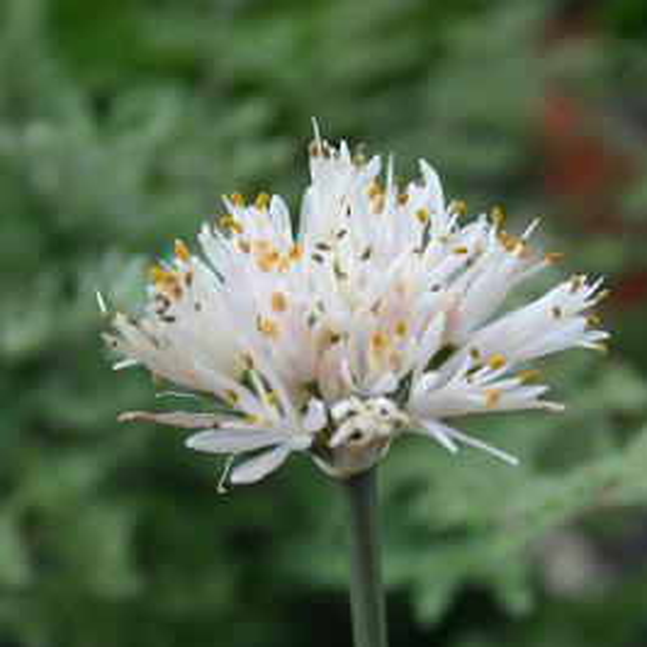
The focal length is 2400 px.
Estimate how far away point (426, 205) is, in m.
0.262
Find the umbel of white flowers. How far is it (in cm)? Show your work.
Position in the image: (346, 324)
Endpoints: (113, 349), (599, 290)
Apparent size = √((599 - 113)² + (349 - 290)²) = 490 px
Physical size ≈ 5.2 cm
Distance = focal length · physical size / apparent size = 2400 · 5.2 / 490 = 25.5 cm
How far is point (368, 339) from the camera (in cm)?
25.1
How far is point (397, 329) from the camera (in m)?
0.253
